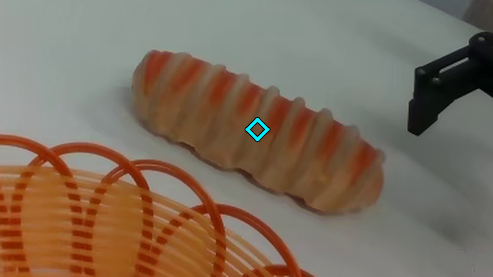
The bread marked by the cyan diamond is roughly 0.05 meters across.
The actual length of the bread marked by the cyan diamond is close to 0.14 meters.
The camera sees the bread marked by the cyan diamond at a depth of 0.38 meters.
